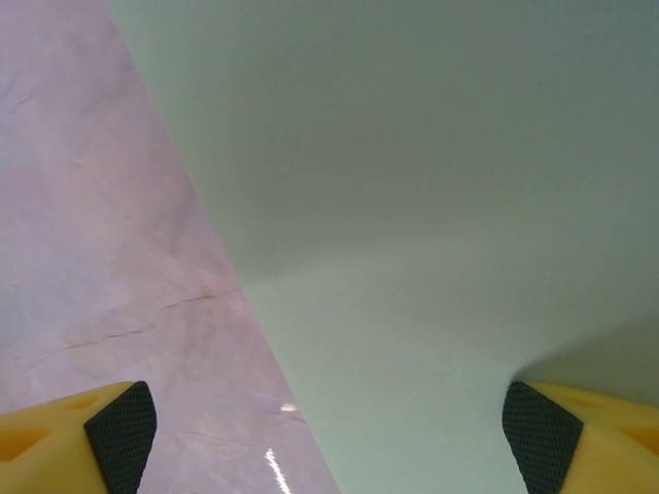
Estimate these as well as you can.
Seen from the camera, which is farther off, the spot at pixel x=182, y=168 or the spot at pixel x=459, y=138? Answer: spot at pixel x=182, y=168
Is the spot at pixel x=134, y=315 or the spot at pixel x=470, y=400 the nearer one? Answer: spot at pixel x=470, y=400
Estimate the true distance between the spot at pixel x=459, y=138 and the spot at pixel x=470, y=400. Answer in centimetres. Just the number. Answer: 6.2
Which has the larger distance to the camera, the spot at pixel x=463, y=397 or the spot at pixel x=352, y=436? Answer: spot at pixel x=352, y=436
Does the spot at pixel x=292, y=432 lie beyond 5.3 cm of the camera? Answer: yep
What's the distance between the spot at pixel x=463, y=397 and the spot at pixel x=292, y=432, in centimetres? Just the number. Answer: 6.2
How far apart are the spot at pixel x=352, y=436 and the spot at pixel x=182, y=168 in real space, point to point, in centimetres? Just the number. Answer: 9.1
